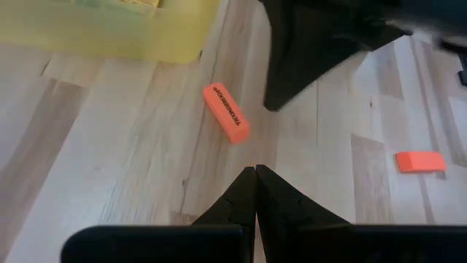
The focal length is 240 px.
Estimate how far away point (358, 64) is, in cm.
31.4
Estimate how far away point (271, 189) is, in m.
0.078
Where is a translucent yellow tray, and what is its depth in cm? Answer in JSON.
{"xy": [156, 30], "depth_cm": 19.2}
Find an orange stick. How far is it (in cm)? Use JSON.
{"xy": [224, 108], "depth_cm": 22.0}
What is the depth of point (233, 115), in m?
0.219
